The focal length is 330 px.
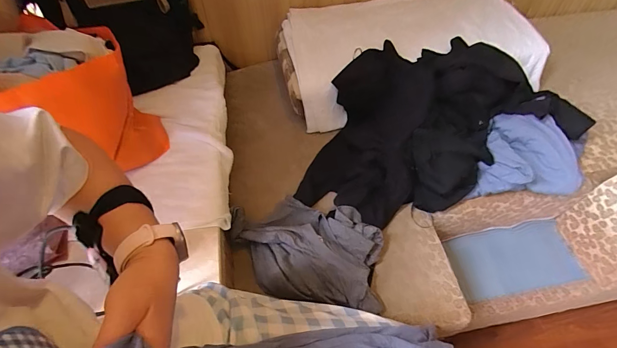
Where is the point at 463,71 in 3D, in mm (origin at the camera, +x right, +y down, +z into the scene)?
(345, -227, 728)

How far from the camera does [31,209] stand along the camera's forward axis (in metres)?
0.24

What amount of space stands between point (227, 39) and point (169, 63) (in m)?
0.47

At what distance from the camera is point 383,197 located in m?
0.70

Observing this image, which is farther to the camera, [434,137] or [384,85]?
[384,85]

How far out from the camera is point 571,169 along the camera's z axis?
700mm

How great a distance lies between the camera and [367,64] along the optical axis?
0.83m

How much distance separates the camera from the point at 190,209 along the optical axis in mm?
624

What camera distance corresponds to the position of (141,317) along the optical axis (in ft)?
0.76

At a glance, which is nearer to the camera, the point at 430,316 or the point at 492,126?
the point at 430,316

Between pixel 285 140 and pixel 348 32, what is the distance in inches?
13.84

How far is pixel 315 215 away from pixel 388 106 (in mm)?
327

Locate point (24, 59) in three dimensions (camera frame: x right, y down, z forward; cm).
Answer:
(-45.1, -18.2, 52.1)

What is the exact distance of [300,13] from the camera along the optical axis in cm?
101.3

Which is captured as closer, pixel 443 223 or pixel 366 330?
pixel 366 330

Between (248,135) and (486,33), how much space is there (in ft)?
2.41

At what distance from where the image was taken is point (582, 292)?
762mm

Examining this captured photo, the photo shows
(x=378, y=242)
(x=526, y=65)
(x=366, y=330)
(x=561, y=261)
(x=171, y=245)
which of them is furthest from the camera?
(x=526, y=65)

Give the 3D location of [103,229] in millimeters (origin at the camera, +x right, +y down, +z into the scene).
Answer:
(-185, 50, 296)

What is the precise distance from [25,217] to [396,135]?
0.64 m

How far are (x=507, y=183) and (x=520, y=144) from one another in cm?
12.2

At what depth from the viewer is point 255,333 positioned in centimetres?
40.4

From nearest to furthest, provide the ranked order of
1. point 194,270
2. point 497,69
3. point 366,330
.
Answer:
point 366,330 → point 194,270 → point 497,69
